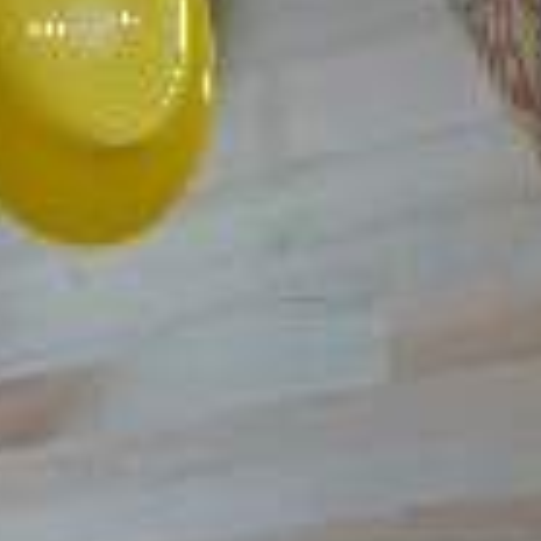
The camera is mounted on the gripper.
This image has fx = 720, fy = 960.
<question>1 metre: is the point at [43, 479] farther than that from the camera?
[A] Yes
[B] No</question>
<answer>[B] No</answer>
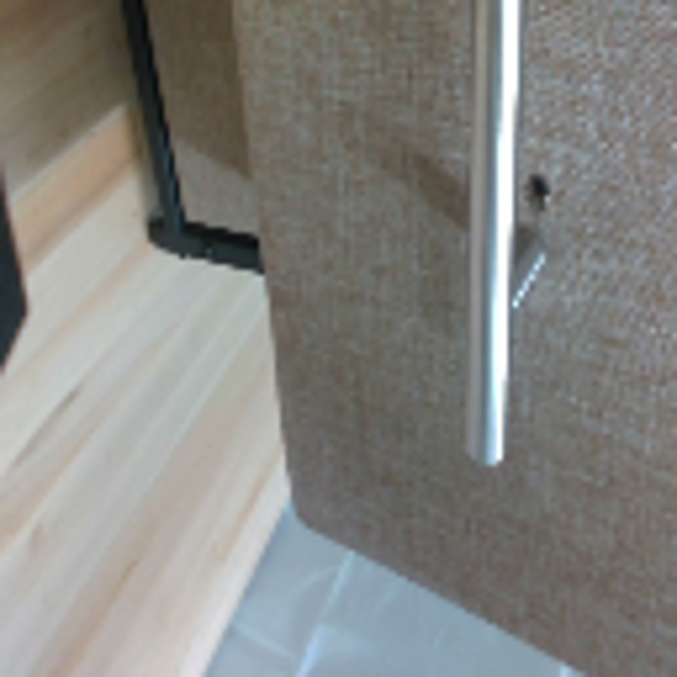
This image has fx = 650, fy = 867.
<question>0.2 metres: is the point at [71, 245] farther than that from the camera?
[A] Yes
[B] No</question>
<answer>[A] Yes</answer>
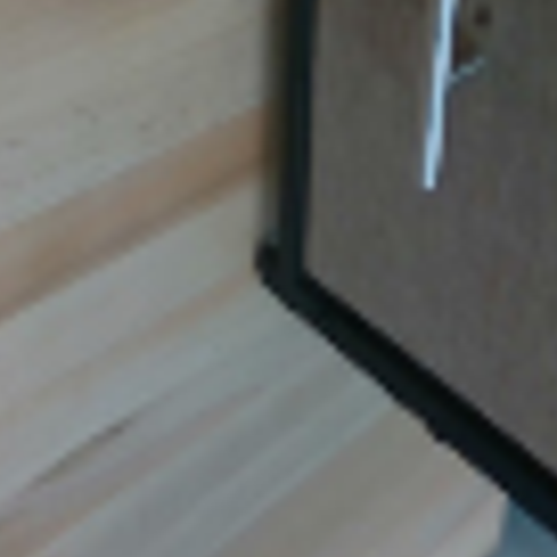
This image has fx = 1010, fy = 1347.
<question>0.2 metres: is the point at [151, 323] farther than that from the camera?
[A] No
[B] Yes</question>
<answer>[B] Yes</answer>
